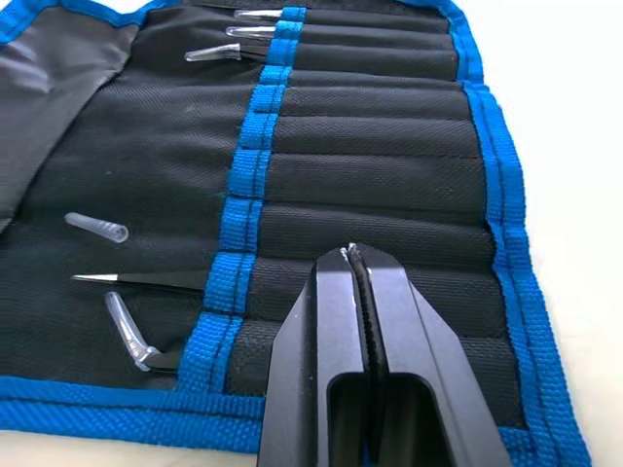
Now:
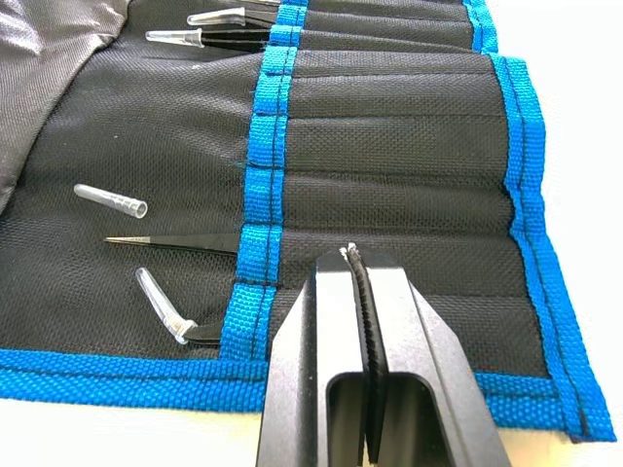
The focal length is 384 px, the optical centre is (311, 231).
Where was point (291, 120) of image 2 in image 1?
[274, 154]
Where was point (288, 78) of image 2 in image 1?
[274, 116]
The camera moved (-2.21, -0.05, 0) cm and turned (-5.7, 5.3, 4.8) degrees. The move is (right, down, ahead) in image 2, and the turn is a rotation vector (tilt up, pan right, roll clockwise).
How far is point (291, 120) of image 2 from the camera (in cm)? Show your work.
Same point in image 1: (274, 154)
Lens distortion: small
Without the rotation = (274, 154) rotated by (5.7, -5.3, -4.8) degrees = (228, 117)
Disparity in x = 228 - 291 = -63 px
Pixels from centre = 228 - 311 = -83 px
Depth = (focal length · move right - pixels from centre · move ahead) / disparity = (384 · (-2.21) - (-83) · 0) / (-63) = (-848.64 - 0) / (-63) = -848.64 / (-63) = 13.5 cm
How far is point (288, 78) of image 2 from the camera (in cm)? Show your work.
Same point in image 1: (274, 116)
Lens distortion: small
Without the rotation = (274, 116) rotated by (5.7, -5.3, -4.8) degrees = (224, 76)
Disparity in x = 224 - 288 = -64 px
Pixels from centre = 224 - 311 = -87 px
Depth = (focal length · move right - pixels from centre · move ahead) / disparity = (384 · (-2.21) - (-87) · 0) / (-64) = (-848.64 - 0) / (-64) = -848.64 / (-64) = 13.3 cm
